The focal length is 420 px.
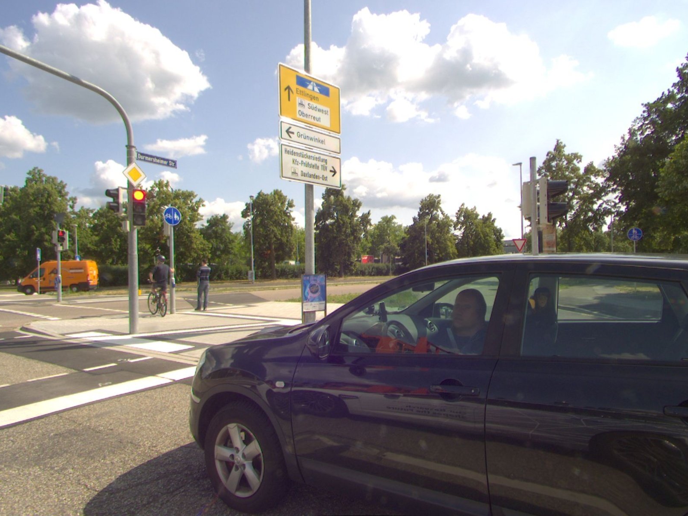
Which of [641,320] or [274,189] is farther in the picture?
[274,189]

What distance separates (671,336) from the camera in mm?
2713

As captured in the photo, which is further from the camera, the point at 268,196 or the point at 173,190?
the point at 268,196

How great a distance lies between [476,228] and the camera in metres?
72.5

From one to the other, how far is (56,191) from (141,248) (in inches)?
675

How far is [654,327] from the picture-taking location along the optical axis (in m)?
2.74

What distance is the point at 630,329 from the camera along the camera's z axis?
9.18 ft

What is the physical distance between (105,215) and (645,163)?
6032 cm

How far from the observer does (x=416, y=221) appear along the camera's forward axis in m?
68.9

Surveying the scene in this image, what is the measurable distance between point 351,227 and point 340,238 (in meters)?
2.36

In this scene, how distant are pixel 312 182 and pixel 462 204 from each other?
6791 centimetres

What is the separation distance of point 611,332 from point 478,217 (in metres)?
75.1

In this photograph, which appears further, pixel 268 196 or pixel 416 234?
pixel 416 234

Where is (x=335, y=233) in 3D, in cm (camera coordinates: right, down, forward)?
(-98, -286, 5070)

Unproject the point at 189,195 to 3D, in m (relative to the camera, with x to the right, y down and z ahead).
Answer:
(-15.33, -5.96, 42.81)

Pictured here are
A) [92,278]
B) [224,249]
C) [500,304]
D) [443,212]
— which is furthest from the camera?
[443,212]

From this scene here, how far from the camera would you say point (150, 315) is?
13581 millimetres

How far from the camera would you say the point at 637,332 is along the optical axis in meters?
2.77

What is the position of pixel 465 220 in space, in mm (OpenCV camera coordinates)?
(21112, -6290, 72575)

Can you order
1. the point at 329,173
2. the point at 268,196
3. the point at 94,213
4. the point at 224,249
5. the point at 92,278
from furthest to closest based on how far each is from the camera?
1. the point at 94,213
2. the point at 224,249
3. the point at 268,196
4. the point at 92,278
5. the point at 329,173

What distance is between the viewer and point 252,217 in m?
43.9

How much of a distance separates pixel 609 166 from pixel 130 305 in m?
34.5

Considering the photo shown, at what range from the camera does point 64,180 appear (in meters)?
52.4
